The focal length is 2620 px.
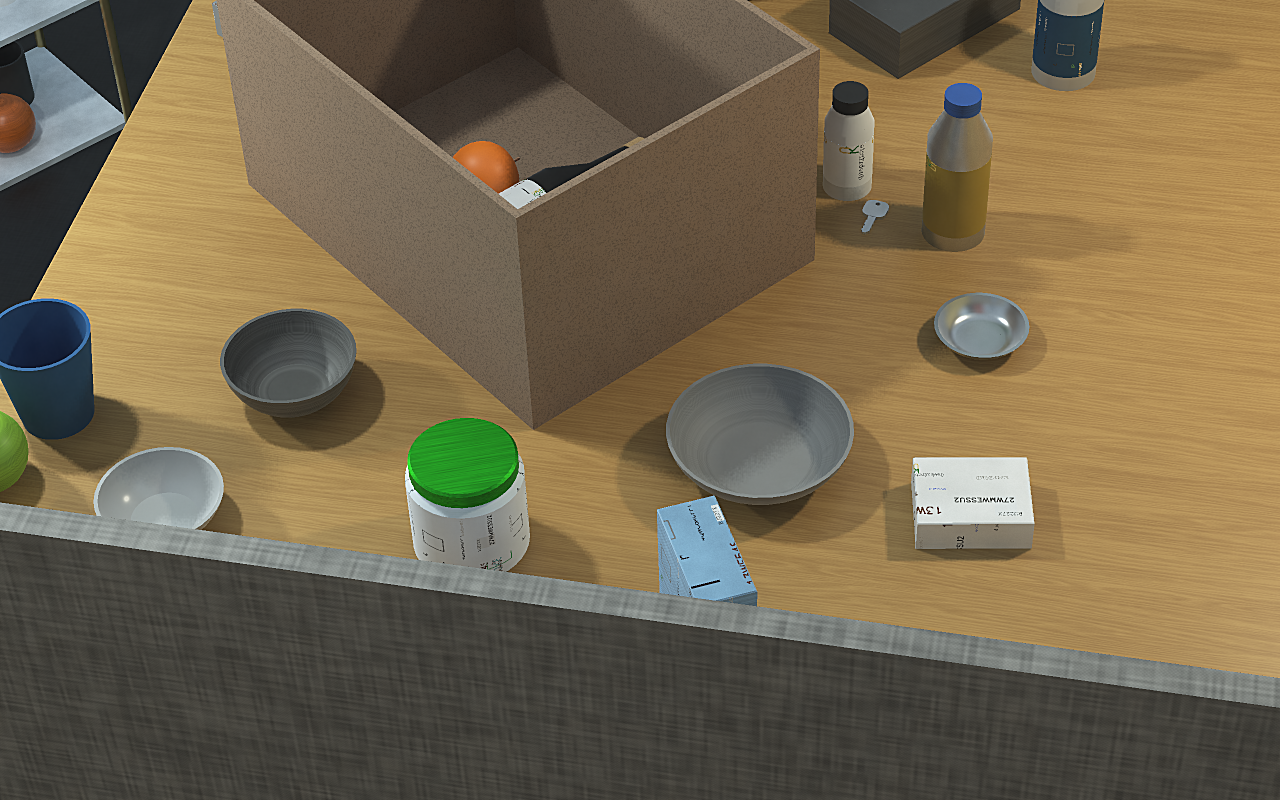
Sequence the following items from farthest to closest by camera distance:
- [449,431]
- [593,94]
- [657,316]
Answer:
[593,94]
[657,316]
[449,431]

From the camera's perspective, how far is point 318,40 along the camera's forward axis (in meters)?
2.23

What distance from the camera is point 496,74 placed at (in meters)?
2.37

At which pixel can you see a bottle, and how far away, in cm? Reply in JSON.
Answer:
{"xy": [957, 172], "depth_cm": 213.0}

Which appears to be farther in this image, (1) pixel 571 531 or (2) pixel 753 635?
(1) pixel 571 531

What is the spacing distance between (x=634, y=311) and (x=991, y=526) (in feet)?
1.10

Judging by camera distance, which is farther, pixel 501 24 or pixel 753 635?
pixel 501 24

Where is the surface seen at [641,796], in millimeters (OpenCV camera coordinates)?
(1, 232, 1532)

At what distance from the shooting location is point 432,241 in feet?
6.68

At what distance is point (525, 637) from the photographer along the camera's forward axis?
4.754 feet

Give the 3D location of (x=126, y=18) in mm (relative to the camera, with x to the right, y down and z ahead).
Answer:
(-740, -550, 3774)

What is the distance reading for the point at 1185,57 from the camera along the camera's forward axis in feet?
7.77

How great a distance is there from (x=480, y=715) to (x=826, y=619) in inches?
8.81

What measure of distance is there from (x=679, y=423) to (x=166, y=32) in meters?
1.94

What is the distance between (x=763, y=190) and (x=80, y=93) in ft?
5.91

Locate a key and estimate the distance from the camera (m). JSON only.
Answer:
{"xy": [873, 213], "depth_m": 2.223}

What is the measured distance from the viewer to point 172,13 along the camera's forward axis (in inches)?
148.81

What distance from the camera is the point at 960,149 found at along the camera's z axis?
2117mm

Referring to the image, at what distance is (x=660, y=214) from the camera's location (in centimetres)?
201.4
